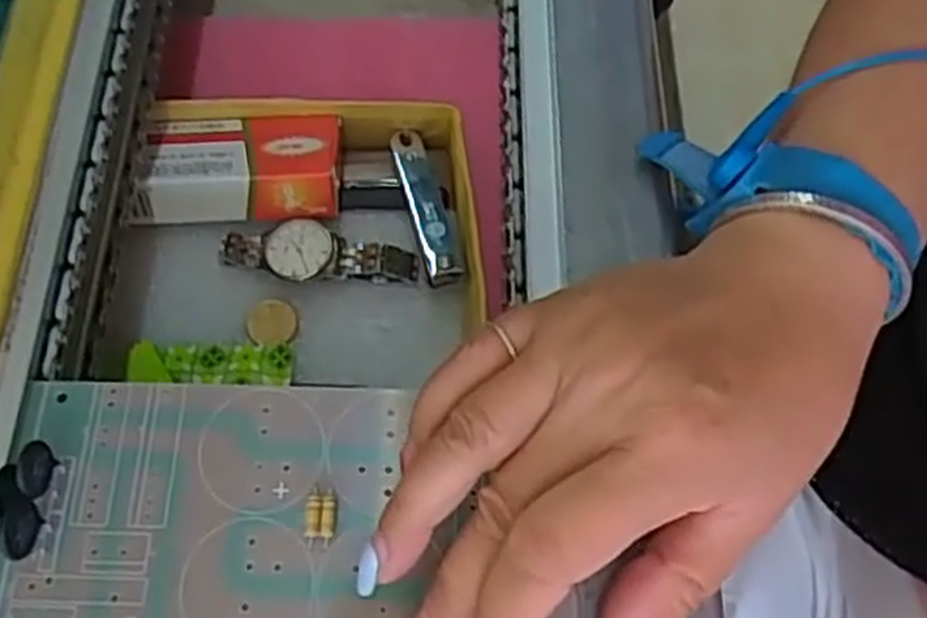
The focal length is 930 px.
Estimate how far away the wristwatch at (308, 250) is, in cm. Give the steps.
Opposite edges: (220, 253), (415, 253)
Real size ≈ 7.9 cm
Size in pixels = 415 − 220 = 195 px
Distance = focal length × real size / size in pixels = 930 × 7.9 / 195 = 37.7 cm
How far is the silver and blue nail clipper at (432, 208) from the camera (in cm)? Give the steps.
Opposite edges: (406, 130), (450, 283)
Real size ≈ 6.6 cm
Size in pixels = √((450 − 406)² + (283 − 130)²) = 159 px
Distance = focal length × real size / size in pixels = 930 × 6.6 / 159 = 38.6 cm
